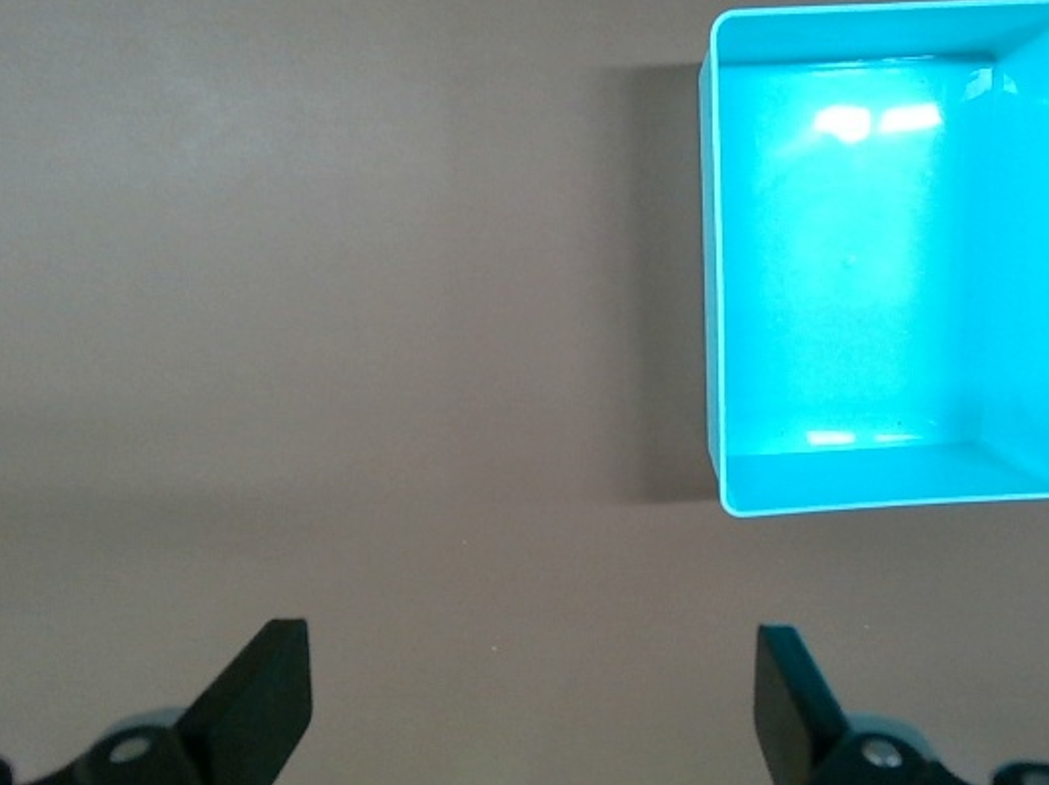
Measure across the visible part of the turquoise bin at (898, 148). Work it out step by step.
Real size: about 32.8 cm
Edge pixels: (900, 4), (912, 501)
Apparent size = sqrt((912 - 900)^2 + (501 - 4)^2) = 497 px
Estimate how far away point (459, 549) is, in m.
0.621
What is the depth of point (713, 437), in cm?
55.9
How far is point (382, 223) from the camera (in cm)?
57.4
